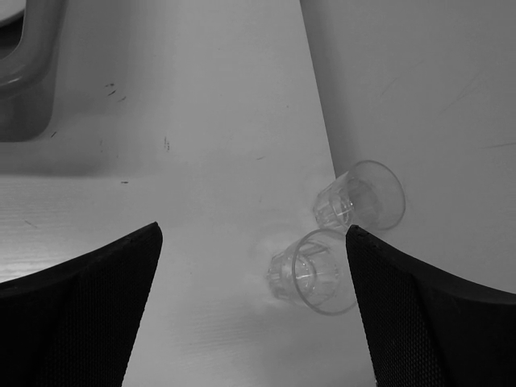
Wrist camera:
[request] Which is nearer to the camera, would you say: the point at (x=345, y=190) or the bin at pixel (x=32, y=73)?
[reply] The bin at pixel (x=32, y=73) is closer.
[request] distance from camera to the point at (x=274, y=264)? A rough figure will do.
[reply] I'd say 374 millimeters.
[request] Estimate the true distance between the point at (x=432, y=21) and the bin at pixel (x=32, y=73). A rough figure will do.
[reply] Somewhere around 370 millimeters.
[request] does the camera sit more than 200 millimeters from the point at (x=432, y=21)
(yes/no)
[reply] Yes
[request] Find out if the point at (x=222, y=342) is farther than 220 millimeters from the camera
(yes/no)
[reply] Yes
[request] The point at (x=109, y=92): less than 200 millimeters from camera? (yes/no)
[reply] No
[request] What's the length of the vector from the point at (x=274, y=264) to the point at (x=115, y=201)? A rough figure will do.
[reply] The distance is about 192 millimeters.
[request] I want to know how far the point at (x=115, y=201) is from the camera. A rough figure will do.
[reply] Depth: 338 millimeters.
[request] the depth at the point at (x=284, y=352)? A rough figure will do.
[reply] It's about 356 millimeters away.
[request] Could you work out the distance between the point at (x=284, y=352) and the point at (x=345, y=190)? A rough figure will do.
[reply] Somewhere around 197 millimeters.
